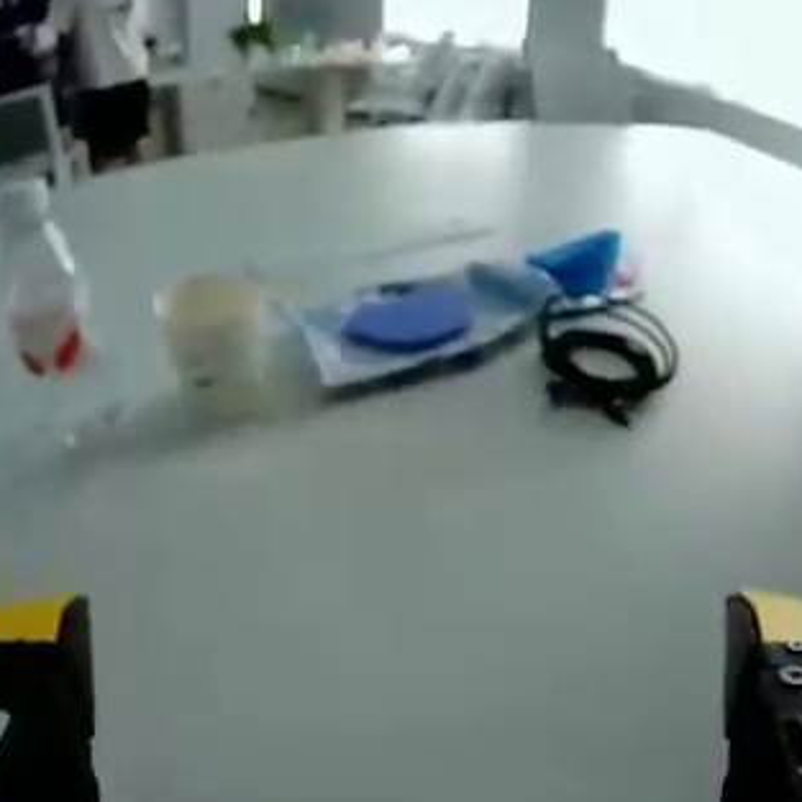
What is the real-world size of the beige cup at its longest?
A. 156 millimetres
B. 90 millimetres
B

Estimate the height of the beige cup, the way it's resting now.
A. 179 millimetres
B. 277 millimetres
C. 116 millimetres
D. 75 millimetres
D

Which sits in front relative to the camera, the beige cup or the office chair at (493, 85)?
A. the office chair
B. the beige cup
B

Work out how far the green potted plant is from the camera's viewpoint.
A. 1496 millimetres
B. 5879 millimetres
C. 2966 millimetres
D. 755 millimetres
C

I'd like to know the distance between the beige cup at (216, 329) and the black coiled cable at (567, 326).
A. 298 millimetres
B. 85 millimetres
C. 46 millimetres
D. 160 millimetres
A

